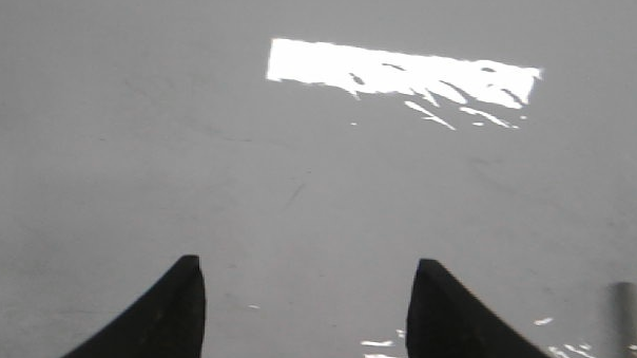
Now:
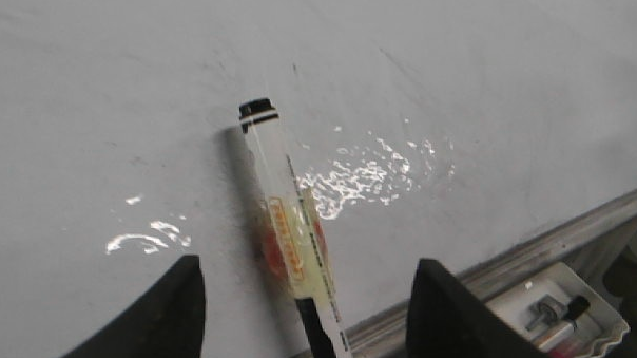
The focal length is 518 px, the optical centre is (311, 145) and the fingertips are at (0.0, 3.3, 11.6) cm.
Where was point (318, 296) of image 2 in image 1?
out of view
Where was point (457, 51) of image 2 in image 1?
out of view
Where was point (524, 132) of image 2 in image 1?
out of view
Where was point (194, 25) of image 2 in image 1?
[607, 189]
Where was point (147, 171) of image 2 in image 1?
[553, 301]
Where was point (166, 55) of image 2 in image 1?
[581, 209]
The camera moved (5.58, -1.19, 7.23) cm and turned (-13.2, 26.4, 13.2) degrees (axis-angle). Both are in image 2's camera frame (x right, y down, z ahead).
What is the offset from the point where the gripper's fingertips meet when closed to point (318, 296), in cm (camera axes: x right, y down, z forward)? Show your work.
Match in image 1: out of view, so can't triangulate
Depth ≈ 19.6 cm
Right of the camera = (x - centre x) · depth / focal length = (318 - 311) · 19.6 / 518 = 0.3 cm
Down from the camera = (y - centre y) · depth / focal length = (296 - 145) · 19.6 / 518 = 5.7 cm
From the fingertips = (right, down, depth) - fingertips = (0.3, 5.7, 19.6) - (0.0, 3.3, 11.6) = (0.3, 2.4, 8.0) cm
Between the fingers? no
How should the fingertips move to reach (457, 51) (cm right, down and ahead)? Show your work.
Match in image 1: out of view, so can't triangulate
Depth ≈ 30.9 cm
Right of the camera = (x - centre x) · depth / focal length = (457 - 311) · 30.9 / 518 = 8.7 cm
Down from the camera = (y - centre y) · depth / focal length = (51 - 145) · 30.9 / 518 = -5.6 cm
From the fingertips = (right, down, depth) - fingertips = (8.7, -5.6, 30.9) - (0.0, 3.3, 11.6) = (8.7, -8.9, 19.3) cm
Between the fingers? no
